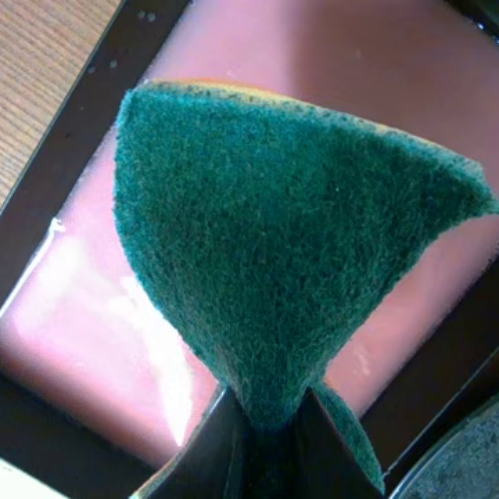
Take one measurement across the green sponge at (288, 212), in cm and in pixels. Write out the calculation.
Real span: about 5.3 cm
Edge pixels: (218, 379), (331, 111)
Span in the image = sqrt((331 - 218)^2 + (379 - 111)^2) = 291 px
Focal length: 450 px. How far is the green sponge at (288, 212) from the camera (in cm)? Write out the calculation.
Depth = focal length * real span / span in the image = 450 * 5.3 / 291 = 8.2 cm
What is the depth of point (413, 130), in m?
0.196
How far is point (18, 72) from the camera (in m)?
0.198
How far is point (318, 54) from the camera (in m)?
0.190
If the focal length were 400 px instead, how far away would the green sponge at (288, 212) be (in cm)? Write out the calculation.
Depth = focal length * real span / span in the image = 400 * 5.3 / 291 = 7.3 cm
